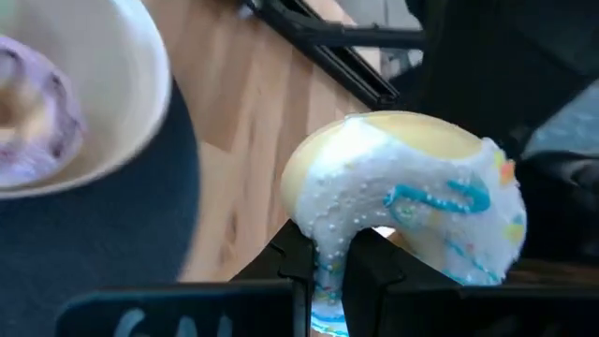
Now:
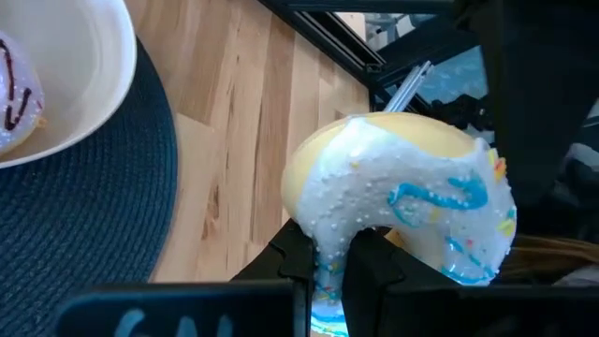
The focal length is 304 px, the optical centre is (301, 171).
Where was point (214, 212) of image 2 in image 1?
[231, 238]
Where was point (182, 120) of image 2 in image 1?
[205, 147]
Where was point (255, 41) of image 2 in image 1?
[276, 74]
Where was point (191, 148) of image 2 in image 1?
[212, 174]
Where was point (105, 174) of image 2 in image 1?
[133, 198]
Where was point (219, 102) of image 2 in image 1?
[240, 131]
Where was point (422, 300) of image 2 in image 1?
on the gripper
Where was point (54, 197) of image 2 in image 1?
[87, 219]
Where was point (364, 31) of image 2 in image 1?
[379, 63]
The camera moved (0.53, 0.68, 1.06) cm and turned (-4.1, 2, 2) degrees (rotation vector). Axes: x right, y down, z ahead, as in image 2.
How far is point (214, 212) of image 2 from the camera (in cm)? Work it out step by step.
Match in image 1: (231, 238)
Lens distortion: small
Without the rotation = (231, 238) rotated by (4.1, -2, -2) degrees = (223, 219)
Parallax in x = 223 − 214 = 9 px, too small to triangulate
Estimated depth ≈ 27.8 cm
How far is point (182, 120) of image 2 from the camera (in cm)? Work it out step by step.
Match in image 1: (205, 147)
Lens distortion: small
Without the rotation = (205, 147) rotated by (4.1, -2, -2) degrees = (191, 128)
Parallax in x = 191 − 182 = 9 px, too small to triangulate
Estimated depth ≈ 27.9 cm
